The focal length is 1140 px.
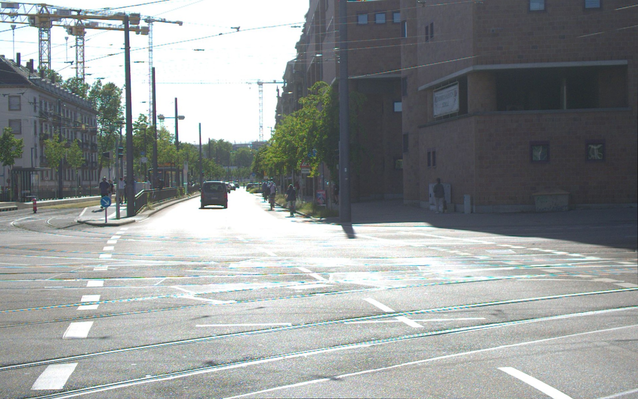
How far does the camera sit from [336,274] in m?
19.1

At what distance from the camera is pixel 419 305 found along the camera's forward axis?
14166mm

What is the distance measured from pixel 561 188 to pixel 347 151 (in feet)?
35.7

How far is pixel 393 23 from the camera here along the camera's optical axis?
76.5 m

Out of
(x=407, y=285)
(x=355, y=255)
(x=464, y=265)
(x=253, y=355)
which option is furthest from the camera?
(x=355, y=255)

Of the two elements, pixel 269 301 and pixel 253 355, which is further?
pixel 269 301

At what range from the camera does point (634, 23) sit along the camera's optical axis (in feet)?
163

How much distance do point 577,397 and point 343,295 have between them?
25.9 ft

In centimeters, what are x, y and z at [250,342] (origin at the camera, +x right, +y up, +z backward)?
(-66, -145, -1130)

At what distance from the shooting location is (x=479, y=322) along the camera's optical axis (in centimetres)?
1251

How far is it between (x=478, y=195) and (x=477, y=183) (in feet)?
4.05

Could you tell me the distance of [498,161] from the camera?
50847mm

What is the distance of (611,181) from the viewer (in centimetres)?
4989

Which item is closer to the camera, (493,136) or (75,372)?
(75,372)

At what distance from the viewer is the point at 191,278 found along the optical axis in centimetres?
1890

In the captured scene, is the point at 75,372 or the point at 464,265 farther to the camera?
the point at 464,265

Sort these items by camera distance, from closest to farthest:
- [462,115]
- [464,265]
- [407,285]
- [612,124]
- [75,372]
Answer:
[75,372], [407,285], [464,265], [612,124], [462,115]

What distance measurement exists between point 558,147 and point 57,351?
41876 mm

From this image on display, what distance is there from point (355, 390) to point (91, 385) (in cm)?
224

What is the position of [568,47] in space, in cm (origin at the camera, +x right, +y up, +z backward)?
(1105, 649, -5012)

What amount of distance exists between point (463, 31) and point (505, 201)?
9062mm

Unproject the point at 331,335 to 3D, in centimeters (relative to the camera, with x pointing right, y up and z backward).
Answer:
(15, -143, -1173)

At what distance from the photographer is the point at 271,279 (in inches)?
726
